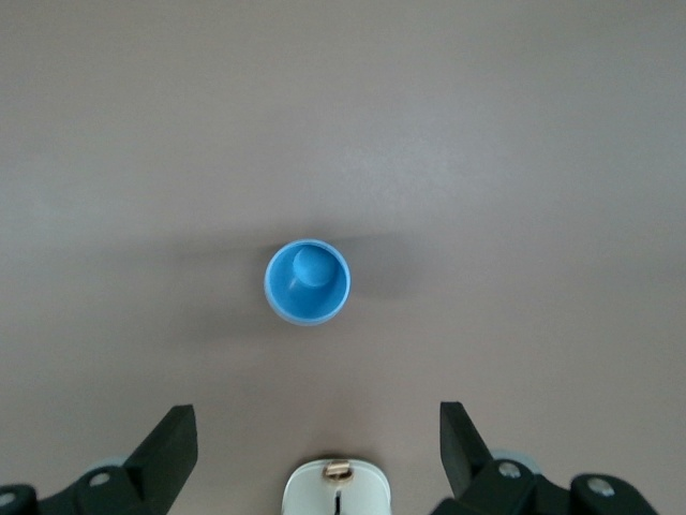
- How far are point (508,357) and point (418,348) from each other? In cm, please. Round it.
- about 11 cm
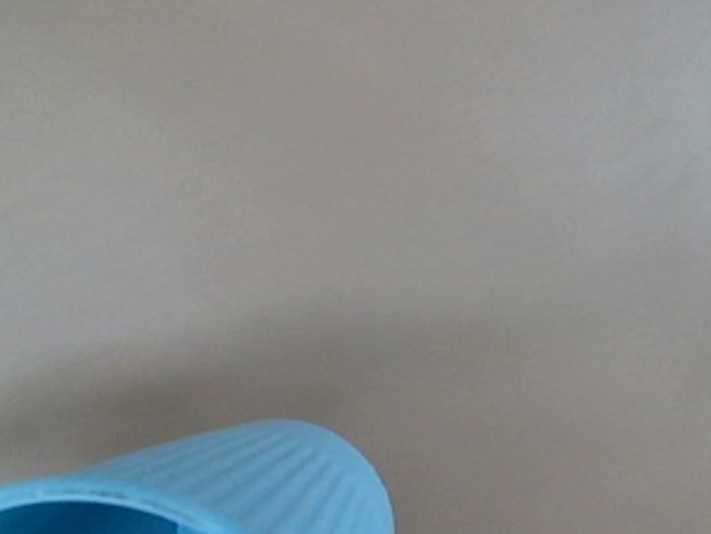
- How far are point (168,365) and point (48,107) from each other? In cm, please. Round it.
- about 15 cm
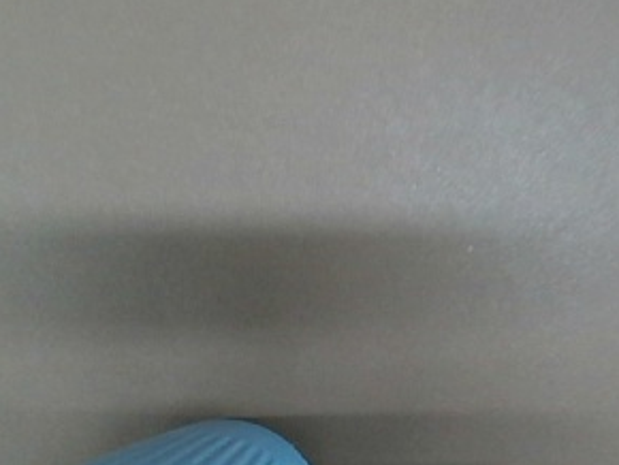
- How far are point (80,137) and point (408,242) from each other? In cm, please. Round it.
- about 9 cm
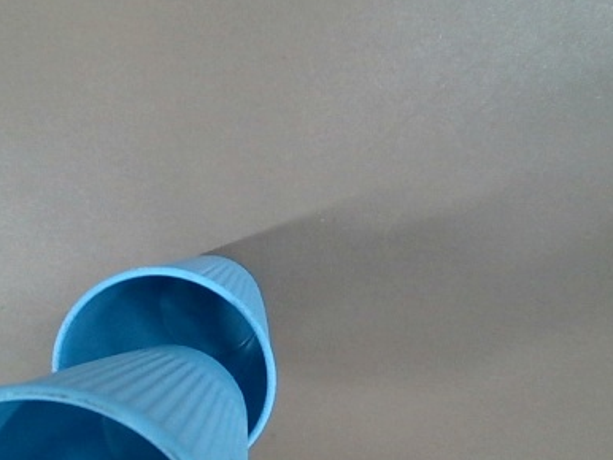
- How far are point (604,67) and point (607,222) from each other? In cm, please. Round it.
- about 8 cm
